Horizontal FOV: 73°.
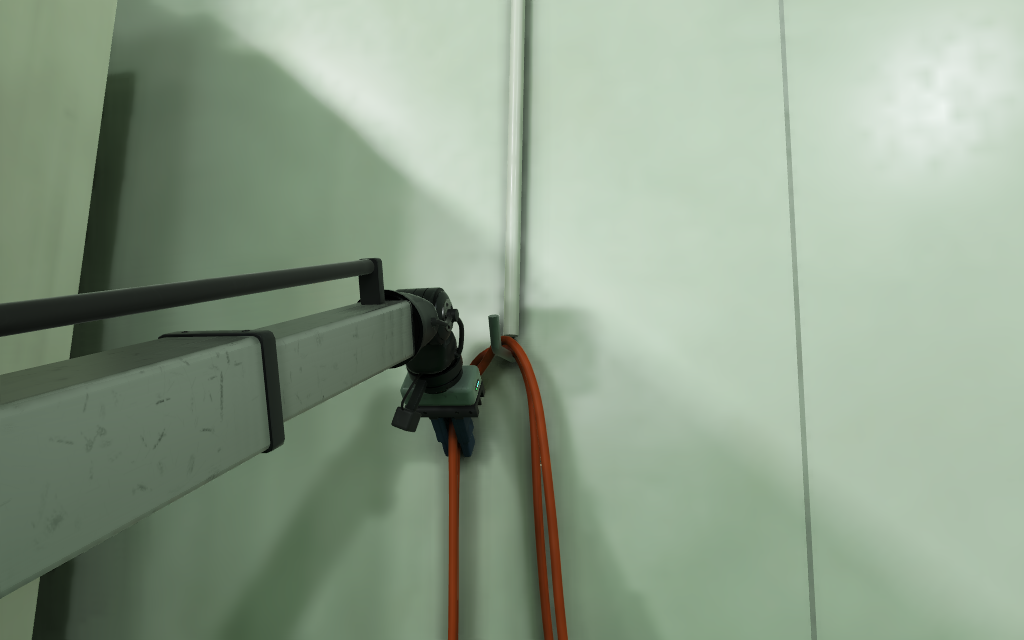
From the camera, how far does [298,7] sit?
117.6 centimetres

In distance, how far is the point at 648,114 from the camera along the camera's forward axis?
1.00m

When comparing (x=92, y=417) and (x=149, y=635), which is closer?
(x=92, y=417)

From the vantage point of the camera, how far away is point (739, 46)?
98.5 centimetres

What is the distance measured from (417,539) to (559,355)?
1.063ft

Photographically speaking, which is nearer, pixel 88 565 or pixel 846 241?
pixel 846 241

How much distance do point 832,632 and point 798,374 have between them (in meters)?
0.31

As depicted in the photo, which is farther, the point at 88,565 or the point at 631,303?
the point at 88,565

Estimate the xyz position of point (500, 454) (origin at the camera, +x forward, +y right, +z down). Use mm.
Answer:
(961, -16, 186)

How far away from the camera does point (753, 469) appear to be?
88.3cm

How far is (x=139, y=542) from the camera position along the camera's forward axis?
106.6 cm

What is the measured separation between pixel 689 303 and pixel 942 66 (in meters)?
0.45

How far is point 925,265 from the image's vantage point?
0.88 meters

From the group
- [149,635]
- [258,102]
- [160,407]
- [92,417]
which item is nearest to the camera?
[92,417]

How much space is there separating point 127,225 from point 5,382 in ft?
3.18

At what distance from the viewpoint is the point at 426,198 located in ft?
3.47

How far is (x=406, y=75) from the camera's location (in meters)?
1.10

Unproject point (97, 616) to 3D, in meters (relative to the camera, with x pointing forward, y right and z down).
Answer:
(1.060, -0.633, 0.453)

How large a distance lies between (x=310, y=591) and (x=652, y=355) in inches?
23.14

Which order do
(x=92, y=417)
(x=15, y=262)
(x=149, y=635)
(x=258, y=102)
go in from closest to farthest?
(x=92, y=417), (x=15, y=262), (x=149, y=635), (x=258, y=102)

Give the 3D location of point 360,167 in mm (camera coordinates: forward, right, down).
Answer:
(1093, -239, -240)

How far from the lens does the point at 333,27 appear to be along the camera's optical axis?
3.779 ft

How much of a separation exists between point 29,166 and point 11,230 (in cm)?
8.6
